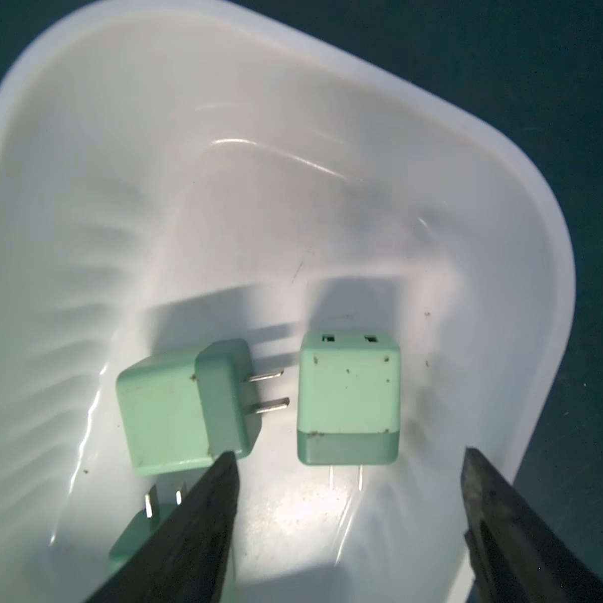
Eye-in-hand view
Q1. Please give the horizontal and the vertical move that line up the jaws with the white bin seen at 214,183.
A1. Left: 0.064 m, up: 0.059 m

Q2. How far apart are the jaw tips and the pale green plug seen at 348,405?
A2. 0.038 m

Q3. How far forward must the end effector still travel before its fingertips draw even with the white bin?
A3. 0.094 m

